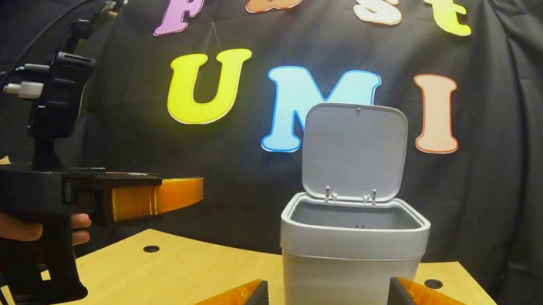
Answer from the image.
Operator: The grey desktop bin seen at (343,280) from the table seen at (150,280), distance?
Robot: 50.1 centimetres
Operator: Which has the larger distance to the camera, the table seen at (150,280) or the grey desktop bin seen at (343,280)?
Robot: the table
Operator: Tell me the distance between the camera and the spot at (420,130).
Robot: 64.2 centimetres
Operator: Estimate the distance from the camera to the spot at (156,126).
Robot: 78.1 centimetres
Operator: Under 120 centimetres from the camera, the spot at (413,25)? (yes/no)
Robot: yes
Operator: camera to the spot at (166,268) distance pls
Robot: 55.2 centimetres
Operator: What depth would a depth sensor at the camera report for the spot at (483,89)?
Robot: 58.2 centimetres
